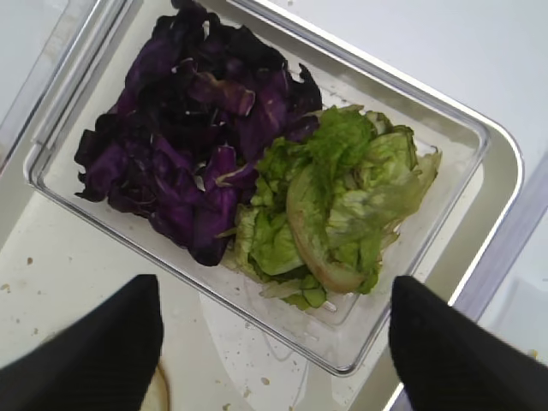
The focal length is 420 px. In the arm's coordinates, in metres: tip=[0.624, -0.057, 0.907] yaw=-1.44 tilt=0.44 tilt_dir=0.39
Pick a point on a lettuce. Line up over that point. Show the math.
Lettuce: at (342, 197)
Going straight down, the gripper lands at: (296, 266)
Offset right in the image ≈ 0.024 m
Offset up in the image ≈ 0.035 m
Image right, in the arm's axes = (cos(yaw), sin(yaw)) = (cos(-1.44), sin(-1.44)) = (0.130, -0.991)
Image up, in the arm's axes = (-sin(yaw), cos(yaw)) = (0.991, 0.130)
Move = offset right × image right + offset up × image up = 0.024 × (0.130, -0.991) + 0.035 × (0.991, 0.130) = (0.038, -0.019) m
New position = tip + move = (0.624, -0.057) + (0.038, -0.019) = (0.662, -0.076) m
Distance to move = √(0.038² + (-0.019)²) = 0.042 m
Already lined up (within 0.02 m)? 0.042 ≥ 0.02, so no
